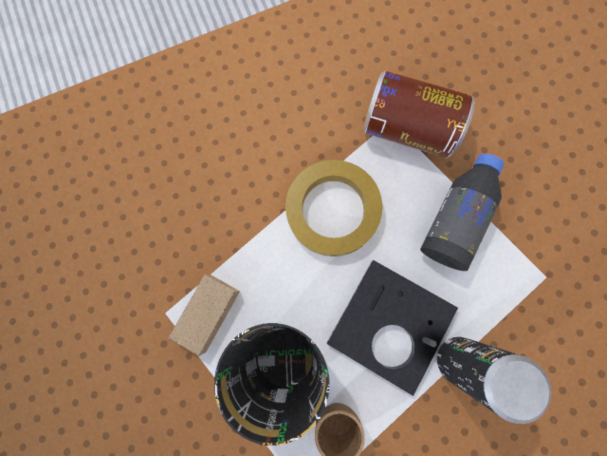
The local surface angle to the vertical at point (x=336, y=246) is 90°.
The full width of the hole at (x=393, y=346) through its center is 0.048 m.
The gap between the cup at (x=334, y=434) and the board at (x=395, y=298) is 0.045 m.
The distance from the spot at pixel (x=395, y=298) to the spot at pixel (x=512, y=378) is 0.151 m.
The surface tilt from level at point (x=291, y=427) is 83°.
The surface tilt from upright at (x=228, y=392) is 7°.
